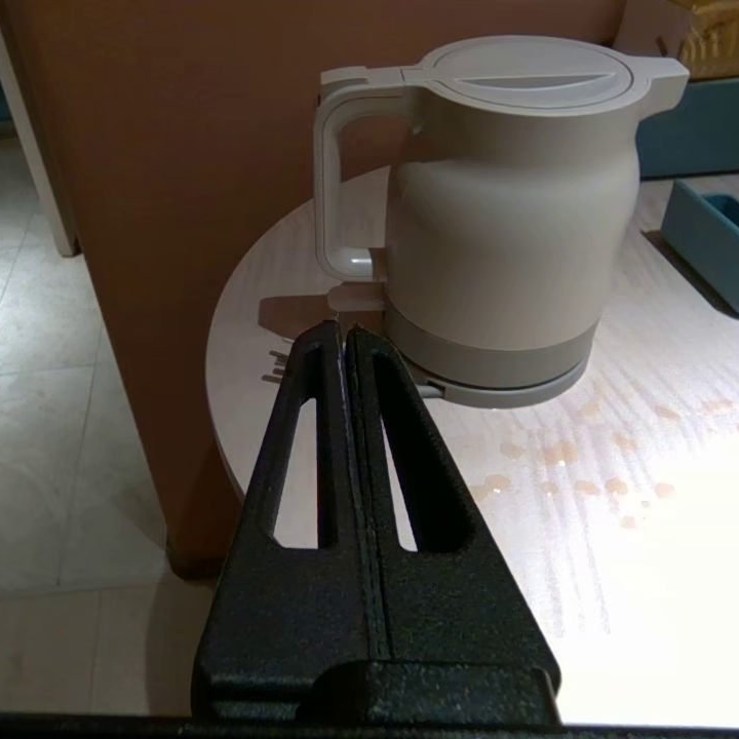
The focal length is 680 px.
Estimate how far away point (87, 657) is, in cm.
115.8
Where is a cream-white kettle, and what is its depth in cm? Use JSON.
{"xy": [512, 183], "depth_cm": 36.1}
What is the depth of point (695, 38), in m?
0.562
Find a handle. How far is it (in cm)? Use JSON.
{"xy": [361, 90], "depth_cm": 37.9}
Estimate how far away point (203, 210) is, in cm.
76.7
